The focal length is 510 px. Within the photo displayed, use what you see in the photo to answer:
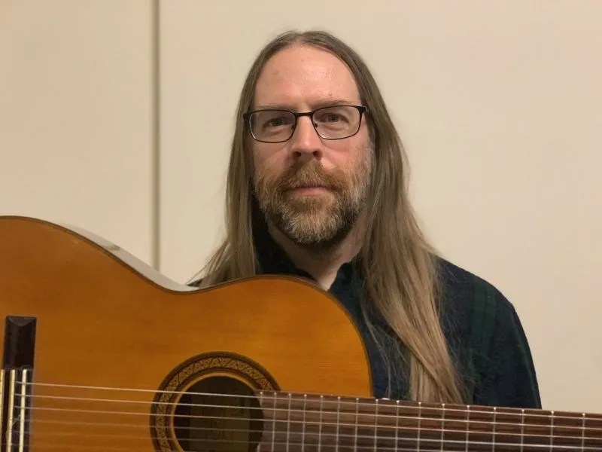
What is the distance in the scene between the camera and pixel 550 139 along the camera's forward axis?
1098 mm

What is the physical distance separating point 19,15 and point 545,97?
120 centimetres

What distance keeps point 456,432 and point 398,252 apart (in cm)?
33

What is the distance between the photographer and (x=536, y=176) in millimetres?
1102

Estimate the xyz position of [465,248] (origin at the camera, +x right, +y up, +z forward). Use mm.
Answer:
(362, -51, 1126)

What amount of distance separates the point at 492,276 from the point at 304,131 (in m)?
0.58

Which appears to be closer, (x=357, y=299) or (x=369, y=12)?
(x=357, y=299)

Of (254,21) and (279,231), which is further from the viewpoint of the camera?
(254,21)

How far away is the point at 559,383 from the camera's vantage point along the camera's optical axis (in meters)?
1.10

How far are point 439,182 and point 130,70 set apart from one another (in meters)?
0.75

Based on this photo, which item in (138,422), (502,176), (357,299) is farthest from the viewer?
(502,176)

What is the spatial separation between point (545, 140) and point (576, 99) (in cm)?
11

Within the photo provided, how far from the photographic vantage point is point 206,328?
0.65 meters

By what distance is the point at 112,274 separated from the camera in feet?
2.17

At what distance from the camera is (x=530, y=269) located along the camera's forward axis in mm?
1104

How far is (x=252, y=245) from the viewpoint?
3.02ft

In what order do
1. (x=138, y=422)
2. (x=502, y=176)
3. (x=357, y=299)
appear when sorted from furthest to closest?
(x=502, y=176) → (x=357, y=299) → (x=138, y=422)

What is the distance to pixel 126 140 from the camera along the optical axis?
117cm

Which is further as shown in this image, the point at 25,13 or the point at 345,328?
the point at 25,13

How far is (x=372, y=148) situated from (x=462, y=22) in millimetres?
432

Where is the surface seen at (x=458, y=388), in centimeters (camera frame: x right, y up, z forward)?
(24, -25, 78)

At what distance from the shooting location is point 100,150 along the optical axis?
1177 mm

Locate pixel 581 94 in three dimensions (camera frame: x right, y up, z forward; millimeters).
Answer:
(601, 282, 1096)
